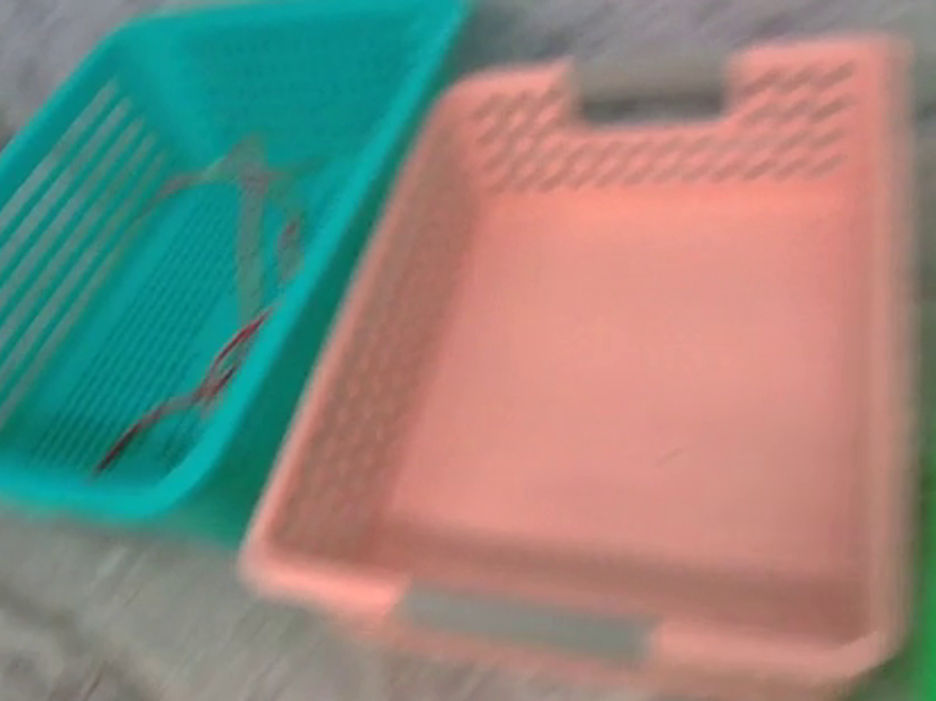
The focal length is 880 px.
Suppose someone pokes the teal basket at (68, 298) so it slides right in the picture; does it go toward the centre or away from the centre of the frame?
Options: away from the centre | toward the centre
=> toward the centre
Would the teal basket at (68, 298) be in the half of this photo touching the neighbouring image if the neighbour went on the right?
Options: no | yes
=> no
